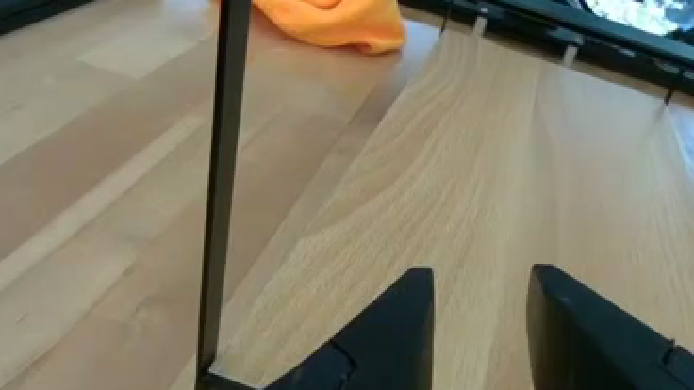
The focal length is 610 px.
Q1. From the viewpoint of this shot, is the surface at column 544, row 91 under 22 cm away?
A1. No

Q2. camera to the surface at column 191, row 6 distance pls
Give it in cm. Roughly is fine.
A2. Approximately 59 cm

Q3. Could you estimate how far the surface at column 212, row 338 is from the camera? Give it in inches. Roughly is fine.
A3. Approximately 8 in

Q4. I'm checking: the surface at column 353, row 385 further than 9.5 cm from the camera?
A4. No

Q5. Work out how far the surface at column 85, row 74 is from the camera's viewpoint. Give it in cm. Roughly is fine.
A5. Approximately 44 cm

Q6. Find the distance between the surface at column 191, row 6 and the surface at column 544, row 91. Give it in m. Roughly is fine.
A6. Approximately 0.34 m

